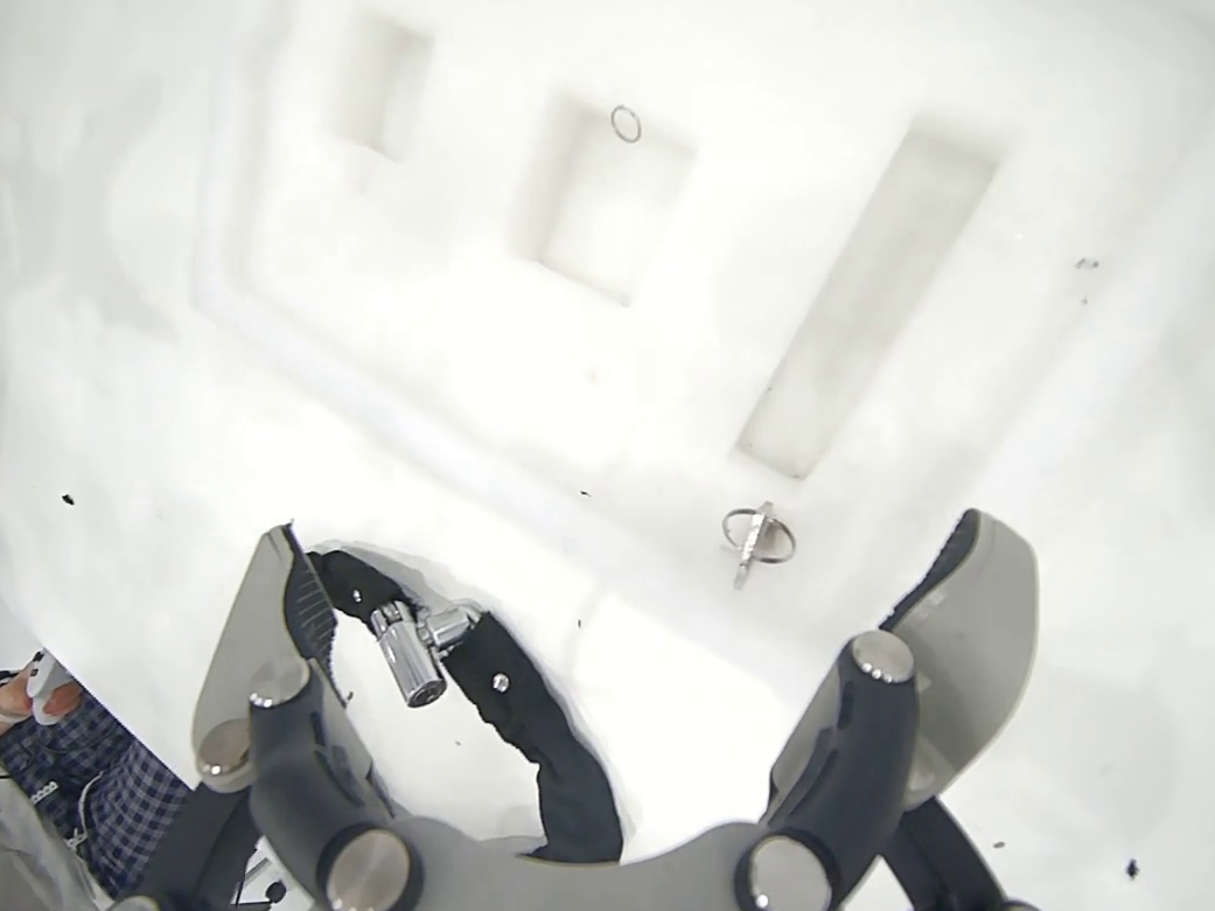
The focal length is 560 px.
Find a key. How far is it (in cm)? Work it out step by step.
Position in the image: (758, 539)
Edge pixels: (735, 549), (792, 536)
Span in pixels = sqrt((792 - 735)**2 + (549 - 536)**2) = 58 px
Real span ~ 1.7 cm
Distance = focal length * real span / span in pixels = 560 * 1.7 / 58 = 16.4 cm
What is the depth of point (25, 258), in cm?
35.8
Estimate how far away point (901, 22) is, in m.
0.124
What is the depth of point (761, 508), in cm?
16.4
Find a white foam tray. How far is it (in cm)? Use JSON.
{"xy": [454, 390], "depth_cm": 19.8}
